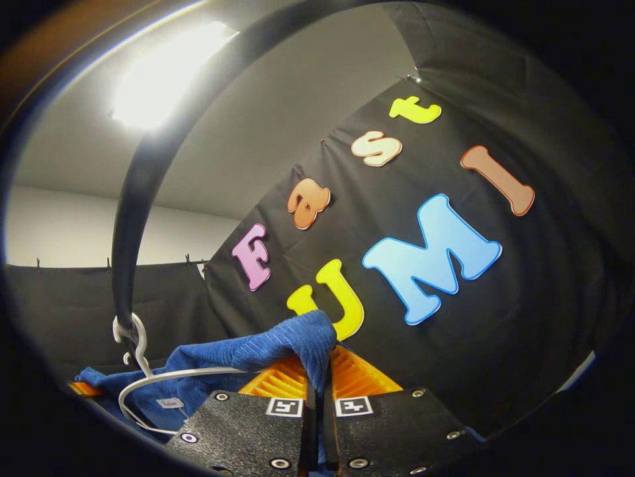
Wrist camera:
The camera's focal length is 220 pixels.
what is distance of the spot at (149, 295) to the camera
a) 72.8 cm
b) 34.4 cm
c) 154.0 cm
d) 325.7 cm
a) 72.8 cm
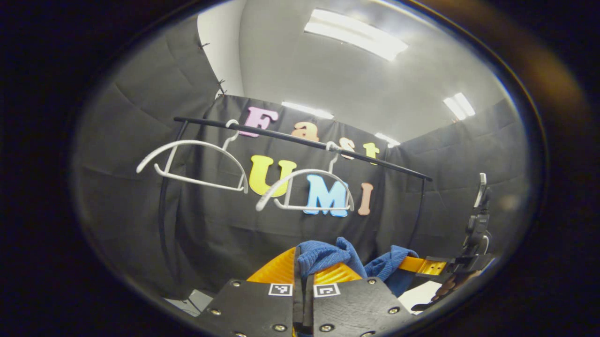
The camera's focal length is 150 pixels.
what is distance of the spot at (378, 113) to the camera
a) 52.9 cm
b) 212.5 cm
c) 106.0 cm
b) 212.5 cm
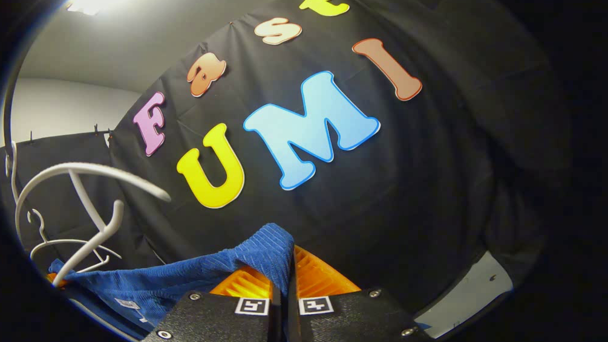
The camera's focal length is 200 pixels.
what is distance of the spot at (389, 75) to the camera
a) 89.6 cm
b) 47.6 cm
b) 47.6 cm
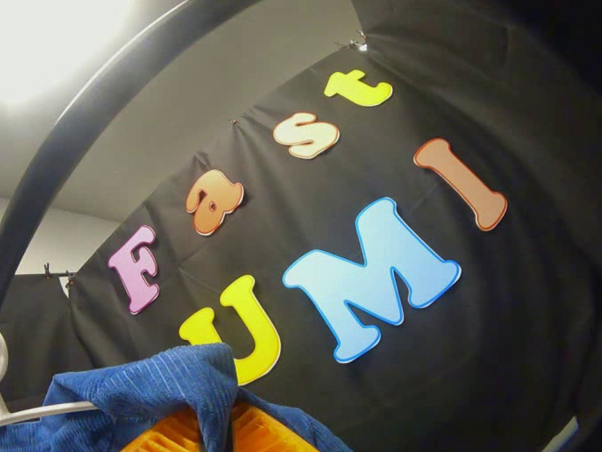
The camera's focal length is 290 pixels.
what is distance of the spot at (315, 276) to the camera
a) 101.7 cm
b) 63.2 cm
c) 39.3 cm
b) 63.2 cm
